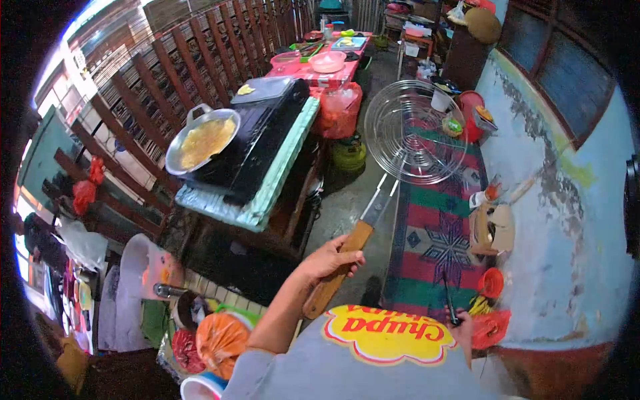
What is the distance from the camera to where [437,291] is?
1.061 m

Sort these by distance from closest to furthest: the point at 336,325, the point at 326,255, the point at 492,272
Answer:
the point at 336,325, the point at 326,255, the point at 492,272

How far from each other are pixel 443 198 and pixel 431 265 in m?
0.542

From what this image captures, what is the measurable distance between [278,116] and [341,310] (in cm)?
76.1

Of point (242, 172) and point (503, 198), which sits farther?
point (503, 198)

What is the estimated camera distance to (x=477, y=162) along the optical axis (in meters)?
1.510

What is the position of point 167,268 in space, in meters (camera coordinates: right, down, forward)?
(-0.754, 0.288, 0.715)

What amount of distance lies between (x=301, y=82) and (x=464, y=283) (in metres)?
1.509

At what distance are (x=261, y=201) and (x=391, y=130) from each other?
1.578 feet

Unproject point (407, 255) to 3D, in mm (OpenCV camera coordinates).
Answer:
(517, 313, 1241)

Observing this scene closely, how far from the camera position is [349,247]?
0.372 meters

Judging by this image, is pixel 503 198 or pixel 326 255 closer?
pixel 326 255

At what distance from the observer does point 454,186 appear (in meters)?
1.446

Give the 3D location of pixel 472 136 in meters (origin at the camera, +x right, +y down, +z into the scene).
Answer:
(1.394, -0.683, 1.517)

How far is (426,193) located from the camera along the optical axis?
1.442 metres

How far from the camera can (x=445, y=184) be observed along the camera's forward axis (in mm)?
1466

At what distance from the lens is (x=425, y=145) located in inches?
18.50

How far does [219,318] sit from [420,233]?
1.266 meters

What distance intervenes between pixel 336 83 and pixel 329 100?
0.145 m

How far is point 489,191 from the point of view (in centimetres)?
114.2

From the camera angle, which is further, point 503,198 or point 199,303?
point 503,198

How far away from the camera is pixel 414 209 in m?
1.389

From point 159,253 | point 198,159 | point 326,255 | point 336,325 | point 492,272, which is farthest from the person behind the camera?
point 492,272
